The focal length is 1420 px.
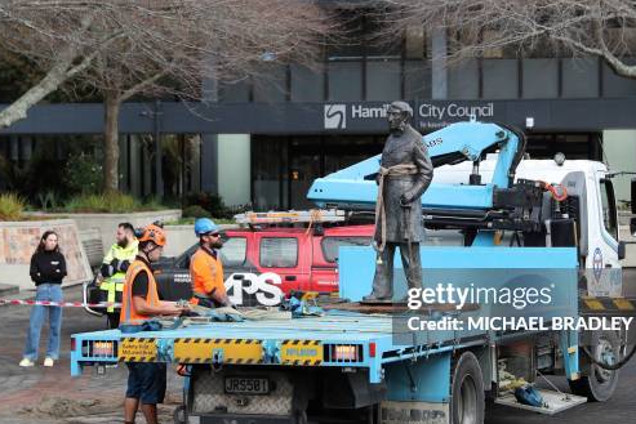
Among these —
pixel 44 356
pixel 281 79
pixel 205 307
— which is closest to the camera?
pixel 205 307

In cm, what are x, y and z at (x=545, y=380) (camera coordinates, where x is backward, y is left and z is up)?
(-1417, -227, -169)

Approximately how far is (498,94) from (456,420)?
118ft

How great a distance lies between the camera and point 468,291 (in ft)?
37.9

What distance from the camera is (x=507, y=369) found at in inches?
474

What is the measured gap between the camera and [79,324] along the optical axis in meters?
22.6

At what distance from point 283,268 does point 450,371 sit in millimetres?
8081

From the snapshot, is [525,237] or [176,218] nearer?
[525,237]

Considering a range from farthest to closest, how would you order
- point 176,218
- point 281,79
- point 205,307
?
point 281,79 > point 176,218 > point 205,307

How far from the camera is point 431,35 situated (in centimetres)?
4499

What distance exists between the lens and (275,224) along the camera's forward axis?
18782mm

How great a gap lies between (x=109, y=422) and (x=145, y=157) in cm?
3902

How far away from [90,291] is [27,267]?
8.71m

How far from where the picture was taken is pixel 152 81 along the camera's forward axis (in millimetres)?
36934

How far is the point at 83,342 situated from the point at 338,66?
3718 centimetres

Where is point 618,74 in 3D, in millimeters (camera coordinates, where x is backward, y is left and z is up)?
(-34782, -7369, 3384)

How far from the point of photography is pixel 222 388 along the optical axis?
32.4ft

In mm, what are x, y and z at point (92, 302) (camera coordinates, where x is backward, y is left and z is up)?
(-19954, 3175, -1270)

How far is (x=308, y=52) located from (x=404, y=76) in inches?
284

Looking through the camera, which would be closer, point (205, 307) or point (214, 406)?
point (214, 406)

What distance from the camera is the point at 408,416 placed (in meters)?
10.2

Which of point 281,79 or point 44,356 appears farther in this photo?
point 281,79

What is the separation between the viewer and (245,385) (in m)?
9.78
